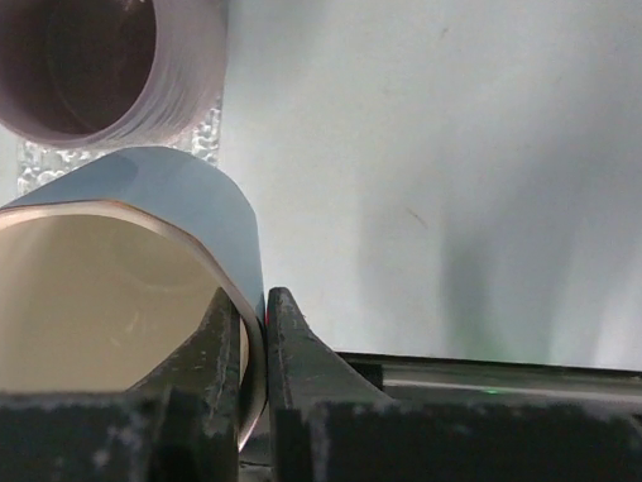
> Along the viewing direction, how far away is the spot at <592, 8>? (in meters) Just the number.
0.269
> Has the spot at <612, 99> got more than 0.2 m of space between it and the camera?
Yes
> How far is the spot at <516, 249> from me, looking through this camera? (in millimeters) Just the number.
296
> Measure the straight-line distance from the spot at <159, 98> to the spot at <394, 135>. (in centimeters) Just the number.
12.7
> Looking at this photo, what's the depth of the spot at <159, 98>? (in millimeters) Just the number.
207
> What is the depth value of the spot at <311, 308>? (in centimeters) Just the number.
30.8
